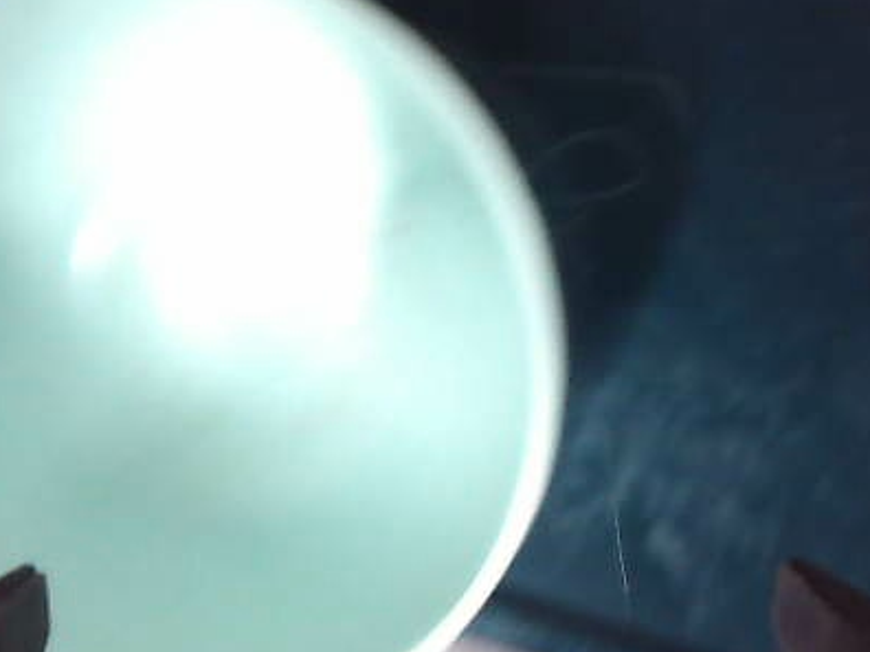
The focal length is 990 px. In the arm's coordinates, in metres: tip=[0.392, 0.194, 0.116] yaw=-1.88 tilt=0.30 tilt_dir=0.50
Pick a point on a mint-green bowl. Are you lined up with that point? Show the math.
Mint-green bowl: at (163, 339)
Spot straight below the gripper: (457, 520)
Offset right in the picture ≈ -0.071 m
Offset up in the picture ≈ 0.018 m
Picture right, in the arm's axes = (cos(yaw), sin(yaw)) = (cos(-1.88), sin(-1.88)) = (-0.304, -0.953)
Picture up, in the arm's axes = (-sin(yaw), cos(yaw)) = (0.953, -0.304)
Move = offset right × picture right + offset up × picture up = -0.071 × (-0.304, -0.953) + 0.018 × (0.953, -0.304) = (0.039, 0.062) m
Target = tip + move = (0.392, 0.194) + (0.039, 0.062) = (0.431, 0.256) m
Length of the move = √(0.039² + 0.062²) = 0.073 m
Lined up (within 0.02 m)? 0.073 ≥ 0.02, so no
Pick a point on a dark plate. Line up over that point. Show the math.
Dark plate: at (789, 273)
Spot straight below the gripper: (457, 520)
Offset right in the picture ≈ 0.053 m
Offset up in the picture ≈ 0.036 m
Picture right, in the arm's axes = (cos(yaw), sin(yaw)) = (cos(-1.88), sin(-1.88)) = (-0.304, -0.953)
Picture up, in the arm's axes = (-sin(yaw), cos(yaw)) = (0.953, -0.304)
Move = offset right × picture right + offset up × picture up = 0.053 × (-0.304, -0.953) + 0.036 × (0.953, -0.304) = (0.018, -0.061) m
Target = tip + move = (0.392, 0.194) + (0.018, -0.061) = (0.410, 0.133) m
Length of the move = √(0.018² + (-0.061)²) = 0.064 m
Lined up before moving (within 0.02 m)? 0.064 ≥ 0.02, so no
